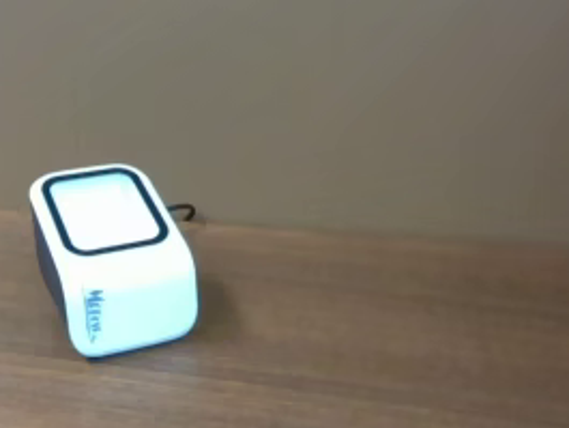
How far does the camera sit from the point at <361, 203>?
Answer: 24.6 in, roughly.
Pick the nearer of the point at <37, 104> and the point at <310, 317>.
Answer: The point at <310, 317> is nearer.
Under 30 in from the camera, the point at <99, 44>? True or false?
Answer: true
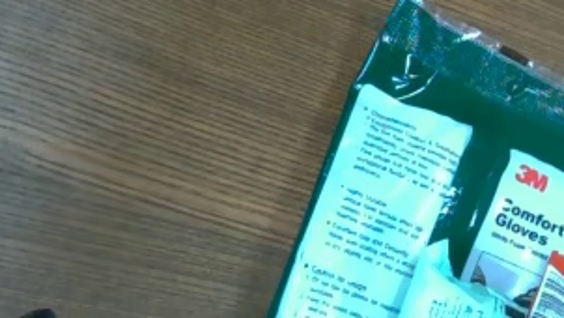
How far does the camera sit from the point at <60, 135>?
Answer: 9.5 in, roughly.
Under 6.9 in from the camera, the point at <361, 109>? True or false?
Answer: false
